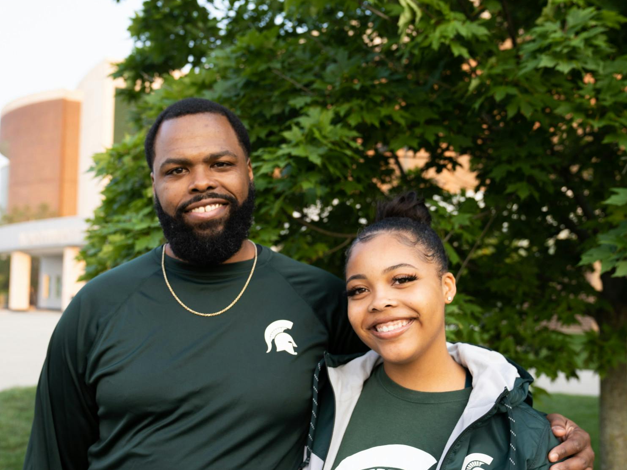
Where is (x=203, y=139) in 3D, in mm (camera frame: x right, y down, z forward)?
(-374, -326, 2161)

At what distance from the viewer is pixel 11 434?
773cm

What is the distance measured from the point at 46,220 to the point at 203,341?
39730mm

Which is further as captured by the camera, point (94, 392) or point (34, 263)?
point (34, 263)

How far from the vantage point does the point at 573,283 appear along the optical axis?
437 cm

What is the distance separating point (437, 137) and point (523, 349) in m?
1.74

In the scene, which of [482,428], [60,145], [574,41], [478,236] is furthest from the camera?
[60,145]

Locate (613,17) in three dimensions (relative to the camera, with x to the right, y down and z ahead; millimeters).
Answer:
(1428, -1033, 3091)

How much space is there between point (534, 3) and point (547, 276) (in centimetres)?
179

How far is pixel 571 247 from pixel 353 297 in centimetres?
321

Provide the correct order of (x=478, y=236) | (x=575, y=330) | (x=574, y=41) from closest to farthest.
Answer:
1. (x=574, y=41)
2. (x=478, y=236)
3. (x=575, y=330)

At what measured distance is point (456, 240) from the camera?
12.8 feet

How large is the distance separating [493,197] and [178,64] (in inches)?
108

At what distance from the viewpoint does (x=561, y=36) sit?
2960 mm

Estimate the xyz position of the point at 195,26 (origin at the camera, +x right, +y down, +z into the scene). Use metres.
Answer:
(-0.90, -1.59, 4.87)

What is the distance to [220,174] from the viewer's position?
2184 mm

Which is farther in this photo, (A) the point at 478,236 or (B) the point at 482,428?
(A) the point at 478,236

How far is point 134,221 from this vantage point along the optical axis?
3.43 metres

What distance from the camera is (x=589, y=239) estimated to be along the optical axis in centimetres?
352

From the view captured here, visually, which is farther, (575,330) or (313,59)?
(575,330)

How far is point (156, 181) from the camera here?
224 cm

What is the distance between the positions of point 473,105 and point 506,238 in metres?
1.48

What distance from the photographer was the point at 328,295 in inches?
90.3
